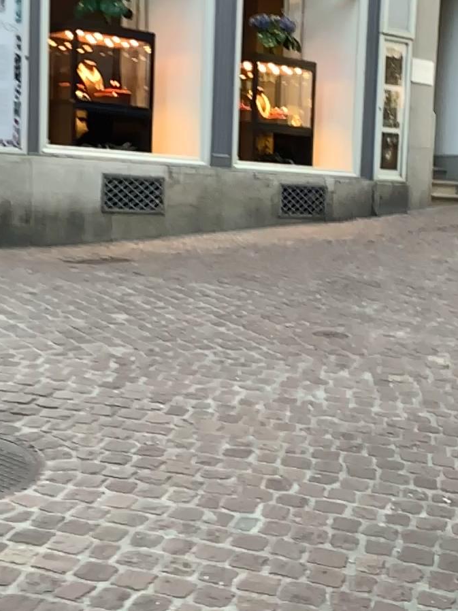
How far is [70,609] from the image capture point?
8.51 feet

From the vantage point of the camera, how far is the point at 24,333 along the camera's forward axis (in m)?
4.98

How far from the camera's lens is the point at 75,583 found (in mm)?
2722

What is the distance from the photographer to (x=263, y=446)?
12.4 ft

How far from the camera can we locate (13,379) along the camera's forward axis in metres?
4.33

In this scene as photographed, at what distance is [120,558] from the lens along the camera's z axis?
9.44 ft

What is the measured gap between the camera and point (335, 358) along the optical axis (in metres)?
4.97

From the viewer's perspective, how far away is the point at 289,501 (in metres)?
3.33
